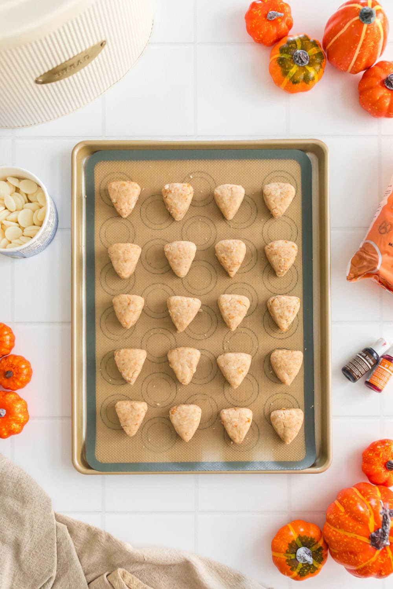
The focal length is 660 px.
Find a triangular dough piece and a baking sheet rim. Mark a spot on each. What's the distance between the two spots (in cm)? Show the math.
Triangular dough piece: pixel (184, 363), depth: about 84.8 cm
Baking sheet rim: pixel (78, 264), depth: about 86.6 cm
Gap in the image plane: about 19.0 cm
Depth gap = 86.6 - 84.8 = 1.8 cm
Straight-line distance = sqrt(gap in the image plane^2 + depth gap^2) = sqrt(19.0^2 + 1.8^2) = 19.1 cm
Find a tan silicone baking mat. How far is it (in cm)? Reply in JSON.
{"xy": [206, 321], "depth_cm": 86.7}
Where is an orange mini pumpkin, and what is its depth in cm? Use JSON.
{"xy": [299, 550], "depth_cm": 83.6}
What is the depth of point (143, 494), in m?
0.873
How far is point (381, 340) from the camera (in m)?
0.864
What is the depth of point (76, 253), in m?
0.862
